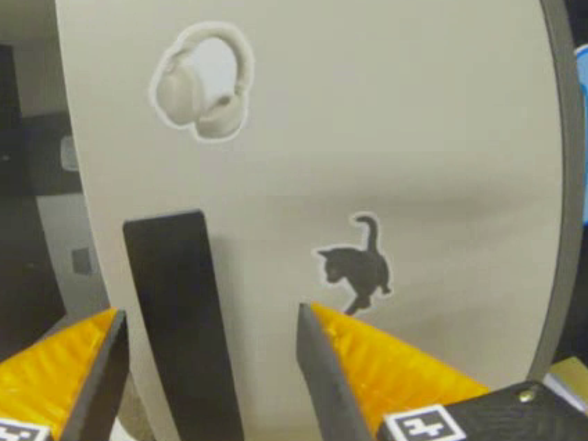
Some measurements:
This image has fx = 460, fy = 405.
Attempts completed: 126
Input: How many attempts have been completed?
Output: 126 attempts
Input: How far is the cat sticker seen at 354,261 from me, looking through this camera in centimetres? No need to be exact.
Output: Approx. 22cm.
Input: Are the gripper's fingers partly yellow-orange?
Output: Yes, they are
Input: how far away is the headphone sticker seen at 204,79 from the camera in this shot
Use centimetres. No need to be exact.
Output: Approx. 18cm.
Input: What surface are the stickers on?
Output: They are on a smooth, pale beige or grey panel.
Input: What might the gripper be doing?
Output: Reaching for a dark handle or strip
